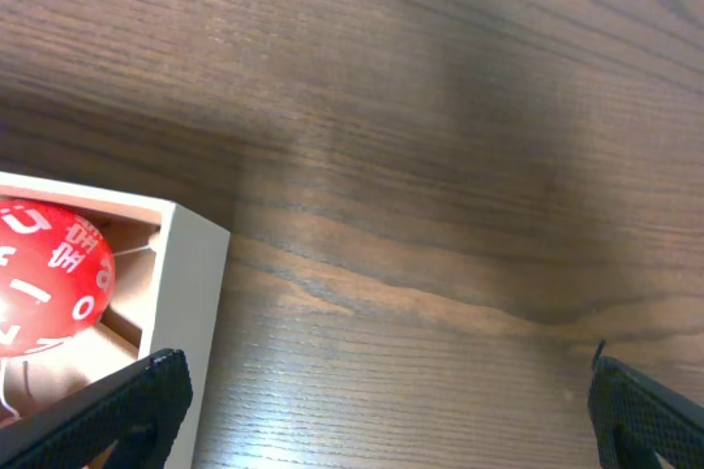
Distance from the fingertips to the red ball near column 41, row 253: 5.5 inches.
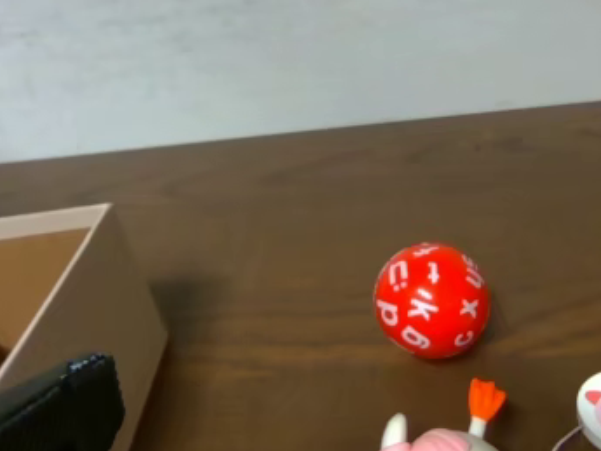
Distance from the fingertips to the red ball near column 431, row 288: 7.6 inches.
